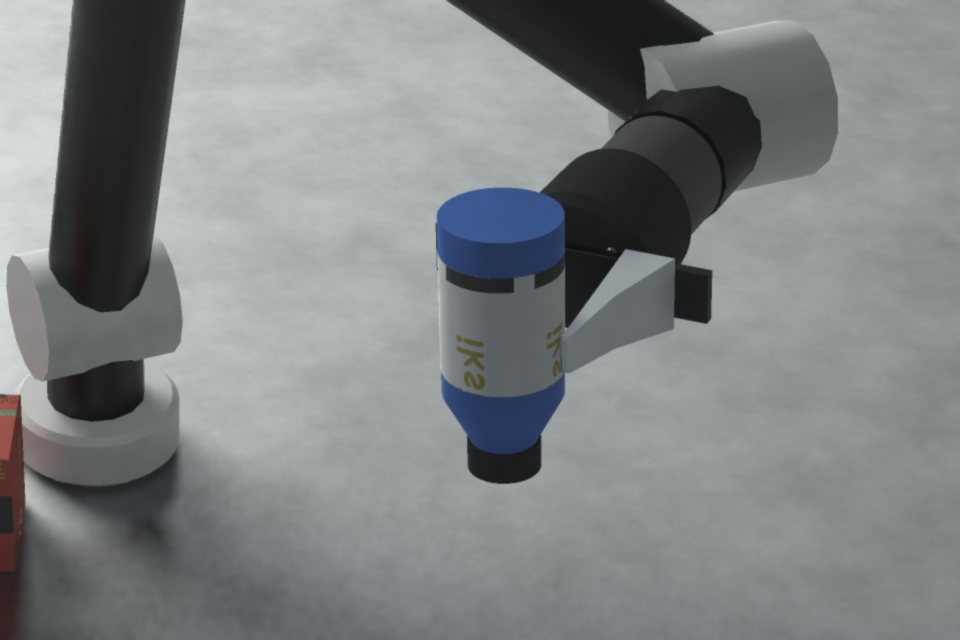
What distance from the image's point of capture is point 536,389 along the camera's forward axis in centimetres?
105.6

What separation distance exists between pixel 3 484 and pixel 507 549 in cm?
29.0

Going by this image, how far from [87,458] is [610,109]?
460 mm

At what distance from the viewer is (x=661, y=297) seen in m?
1.099

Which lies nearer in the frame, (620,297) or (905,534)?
(620,297)

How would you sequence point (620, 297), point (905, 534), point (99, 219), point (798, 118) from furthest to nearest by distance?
1. point (905, 534)
2. point (99, 219)
3. point (798, 118)
4. point (620, 297)

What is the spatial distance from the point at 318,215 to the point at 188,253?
0.102 m

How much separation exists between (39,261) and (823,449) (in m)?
0.489

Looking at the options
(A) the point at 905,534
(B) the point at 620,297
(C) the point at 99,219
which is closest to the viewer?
(B) the point at 620,297

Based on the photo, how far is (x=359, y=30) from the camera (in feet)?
6.880

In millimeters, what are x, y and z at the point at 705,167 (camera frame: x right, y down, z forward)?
(98, -66, 1181)

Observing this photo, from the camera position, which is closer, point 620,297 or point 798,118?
point 620,297

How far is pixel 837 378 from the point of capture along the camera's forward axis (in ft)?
5.669

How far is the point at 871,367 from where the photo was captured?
5.711ft

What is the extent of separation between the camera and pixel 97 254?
150.1 cm

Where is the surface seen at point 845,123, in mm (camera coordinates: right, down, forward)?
(271, -146, 2014)

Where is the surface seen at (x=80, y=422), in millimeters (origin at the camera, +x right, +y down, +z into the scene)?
(-233, 60, 1582)

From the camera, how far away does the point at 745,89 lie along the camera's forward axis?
1229 mm

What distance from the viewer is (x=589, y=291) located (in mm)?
1122

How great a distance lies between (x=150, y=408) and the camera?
1.598 m

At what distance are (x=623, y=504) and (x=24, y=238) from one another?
473 millimetres

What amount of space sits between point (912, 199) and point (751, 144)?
725mm

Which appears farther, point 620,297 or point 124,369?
point 124,369
